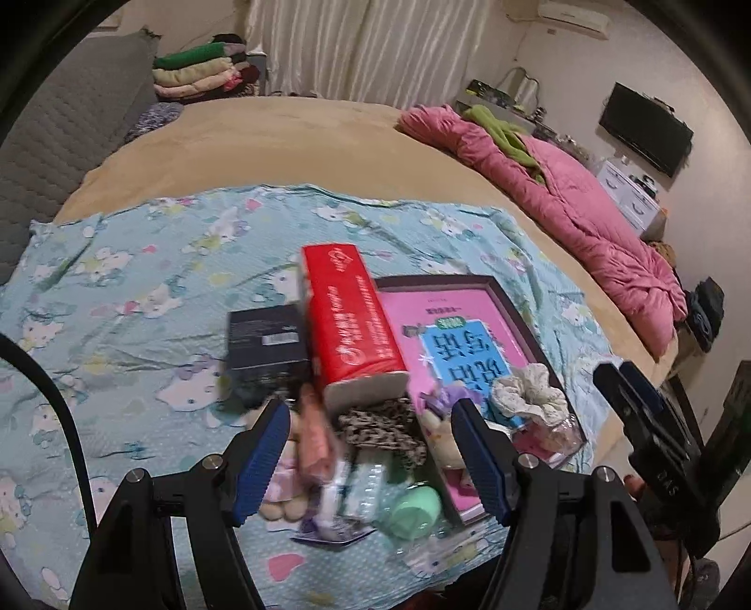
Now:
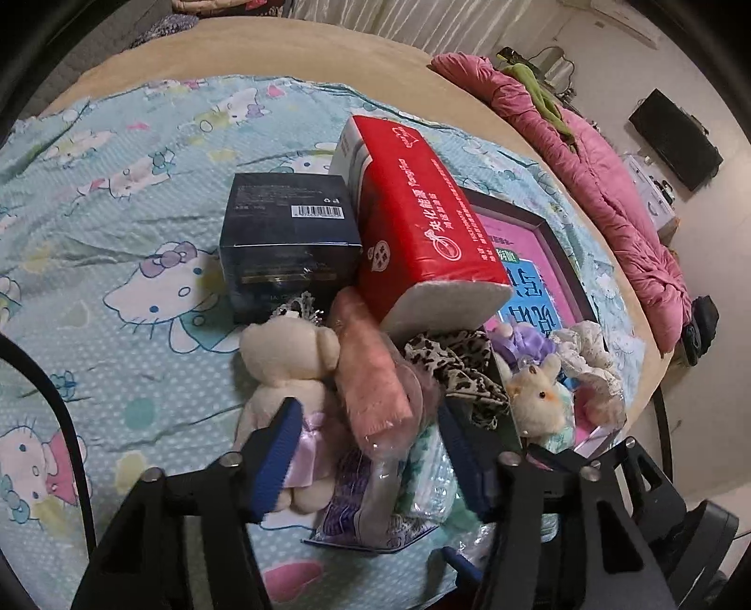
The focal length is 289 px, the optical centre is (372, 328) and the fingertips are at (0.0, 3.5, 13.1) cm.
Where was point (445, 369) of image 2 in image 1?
[361, 429]
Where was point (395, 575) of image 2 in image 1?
[355, 567]
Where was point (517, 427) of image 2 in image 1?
[438, 463]
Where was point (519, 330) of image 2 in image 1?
[445, 390]
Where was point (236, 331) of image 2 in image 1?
[244, 413]
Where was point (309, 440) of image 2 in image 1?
[287, 474]
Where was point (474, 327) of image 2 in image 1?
[396, 396]
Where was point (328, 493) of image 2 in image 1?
[303, 507]
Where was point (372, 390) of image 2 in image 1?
[310, 445]
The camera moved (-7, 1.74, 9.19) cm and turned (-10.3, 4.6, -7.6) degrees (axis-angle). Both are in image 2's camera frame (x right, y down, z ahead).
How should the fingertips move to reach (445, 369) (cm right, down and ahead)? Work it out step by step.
Same point in image 1: (361, 429)
Lens distortion: small
Without the rotation = (361, 429) rotated by (10.3, -4.6, 7.6) degrees = (329, 371)
Shift in x = 329 − 445 = -116 px
Pixels from centre = 329 − 372 = -43 px
Depth = (focal length × move right − pixels from centre × move ahead) / shift = (289 × (-7) − (-43) × 9.19) / (-116) = (-2023 − (-395.17)) / (-116) = -1627.83 / (-116) = 14.0 cm
Right of the camera = (x − centre x) × depth / focal length = (445 − 372) × 14.0 / 289 = 3.5 cm
Down from the camera = (y − centre y) × depth / focal length = (369 − 328) × 14.0 / 289 = 2.0 cm
Offset = (right, down, depth) − fingertips = (3.5, 2.0, 14.0) − (0.0, 3.5, 13.1) = (3.5, -1.5, 0.9) cm
Between the fingers? maybe
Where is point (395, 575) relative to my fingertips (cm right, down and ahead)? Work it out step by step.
Same point in image 1: (355, 567)
Lens distortion: too large to triangulate
Depth ≈ 12.9 cm
Right of the camera ≈ 1.4 cm
Down from the camera ≈ 15.2 cm
Offset = (right, down, depth) − fingertips = (1.4, 15.2, 12.9) − (0.0, 3.5, 13.1) = (1.4, 11.7, -0.2) cm
Between the fingers? no
